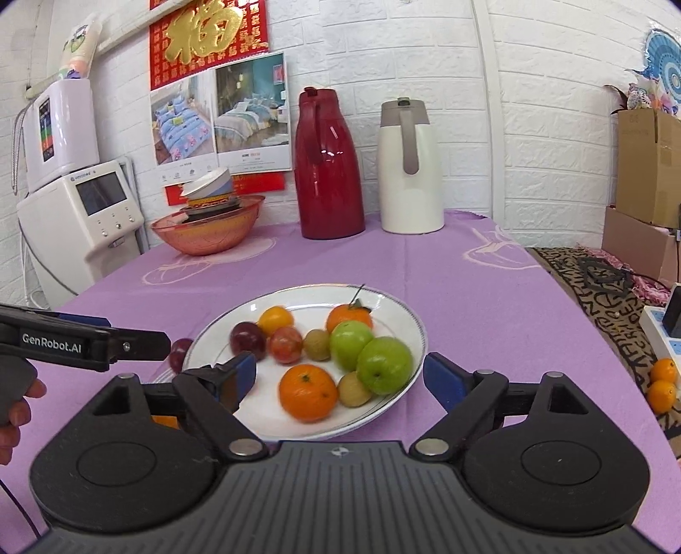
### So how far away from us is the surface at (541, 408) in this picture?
2.5 in

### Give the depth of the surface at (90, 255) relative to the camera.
24.4 in

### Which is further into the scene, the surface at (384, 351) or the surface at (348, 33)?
the surface at (348, 33)

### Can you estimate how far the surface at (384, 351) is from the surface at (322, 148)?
18.1 in

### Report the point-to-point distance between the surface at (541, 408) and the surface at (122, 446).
3.8 in

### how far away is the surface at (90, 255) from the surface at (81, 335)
28.1 in

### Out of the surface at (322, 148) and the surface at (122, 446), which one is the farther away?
the surface at (322, 148)

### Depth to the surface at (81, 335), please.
4.9 in

